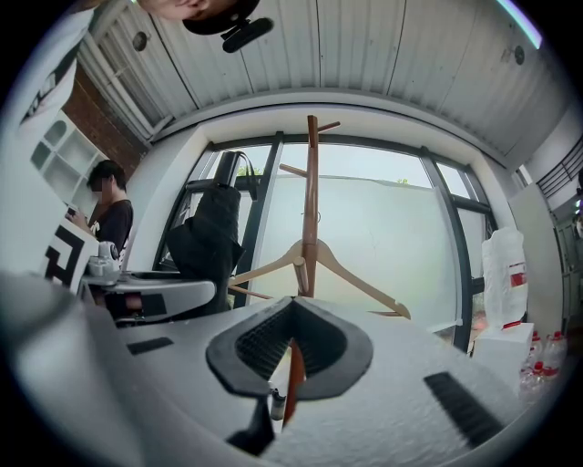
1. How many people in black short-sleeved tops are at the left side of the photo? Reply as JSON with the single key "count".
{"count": 1}
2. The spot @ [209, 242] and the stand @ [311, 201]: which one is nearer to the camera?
spot @ [209, 242]
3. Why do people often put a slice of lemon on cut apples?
The acid in lemon juice slows the browning of the apple flesh.
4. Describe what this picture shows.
A fisheye view from a gripper shows a wooden coat stand and hanger in front of a large window, with a dark-haired person at the left, plastic bottles at the right and a corrugated ceiling above.
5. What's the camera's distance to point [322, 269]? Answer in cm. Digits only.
86.1
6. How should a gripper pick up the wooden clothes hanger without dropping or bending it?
Grip it gently near the middle, where its two arms meet, and lift it slowly while keeping it level.
